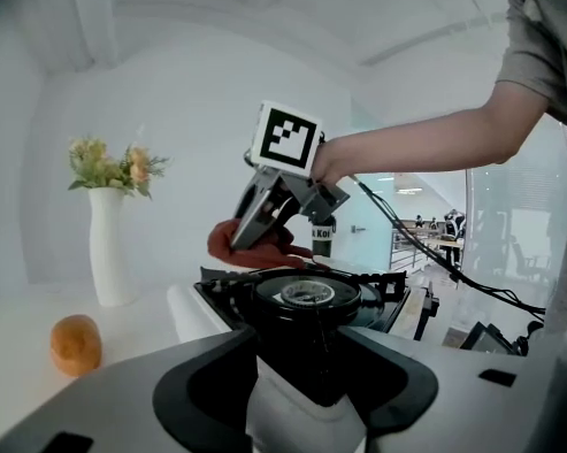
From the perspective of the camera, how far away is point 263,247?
23.5 centimetres

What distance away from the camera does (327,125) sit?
4.450 ft

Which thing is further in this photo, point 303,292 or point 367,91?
point 367,91

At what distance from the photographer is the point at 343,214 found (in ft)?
4.982

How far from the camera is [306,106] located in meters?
1.246

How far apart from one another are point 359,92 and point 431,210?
3.000m

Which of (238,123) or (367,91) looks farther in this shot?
(367,91)

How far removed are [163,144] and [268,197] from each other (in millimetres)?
962

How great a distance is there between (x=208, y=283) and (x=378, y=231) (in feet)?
6.662

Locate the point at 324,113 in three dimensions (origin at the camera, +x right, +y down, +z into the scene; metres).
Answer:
(0.335, -0.980, 1.341)

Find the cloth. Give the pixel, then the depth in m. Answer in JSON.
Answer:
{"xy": [265, 251], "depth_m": 0.233}

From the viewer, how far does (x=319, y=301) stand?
16.2 centimetres

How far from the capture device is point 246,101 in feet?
3.340

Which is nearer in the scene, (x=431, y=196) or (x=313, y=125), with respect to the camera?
(x=313, y=125)

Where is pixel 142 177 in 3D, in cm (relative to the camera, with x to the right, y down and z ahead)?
(-27.7, -10.0, 29.2)

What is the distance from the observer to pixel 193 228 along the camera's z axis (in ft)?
2.960

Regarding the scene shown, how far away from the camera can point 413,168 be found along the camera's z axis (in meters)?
0.174

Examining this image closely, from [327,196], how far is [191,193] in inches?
34.83
